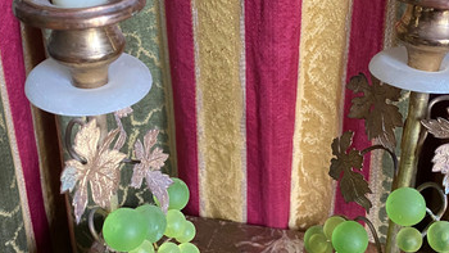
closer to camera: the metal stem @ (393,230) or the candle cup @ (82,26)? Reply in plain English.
Looking at the metal stem @ (393,230) and the candle cup @ (82,26), what sits nearer the lens is the candle cup.
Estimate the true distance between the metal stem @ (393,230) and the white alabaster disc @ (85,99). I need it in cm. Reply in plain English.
In the real scene, the metal stem @ (393,230) and the white alabaster disc @ (85,99) are separated by 22.2 cm, point to point.
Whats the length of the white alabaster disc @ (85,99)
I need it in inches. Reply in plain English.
The true length of the white alabaster disc @ (85,99), not its pixel size, is 2.8 in.
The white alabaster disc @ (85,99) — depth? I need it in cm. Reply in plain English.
In this image, the depth of the white alabaster disc @ (85,99) is roughly 45.1 cm.
